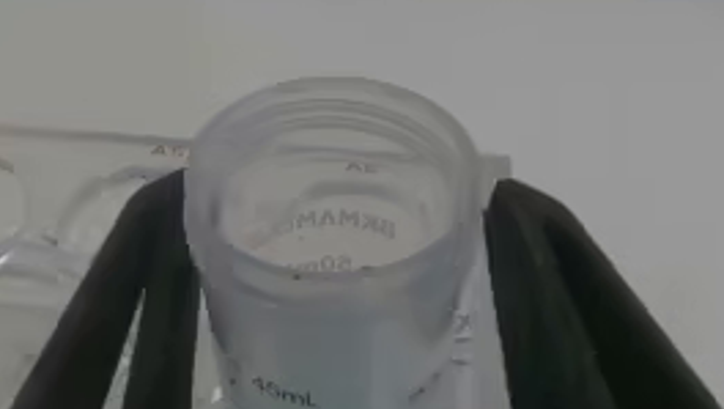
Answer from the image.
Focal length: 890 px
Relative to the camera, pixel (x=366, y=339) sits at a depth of 4 inches.
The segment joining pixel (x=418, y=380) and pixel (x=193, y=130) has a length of 7 inches.
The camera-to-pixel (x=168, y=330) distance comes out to 4 inches.
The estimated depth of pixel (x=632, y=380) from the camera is 4 inches.
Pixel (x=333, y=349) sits 4 inches from the camera.
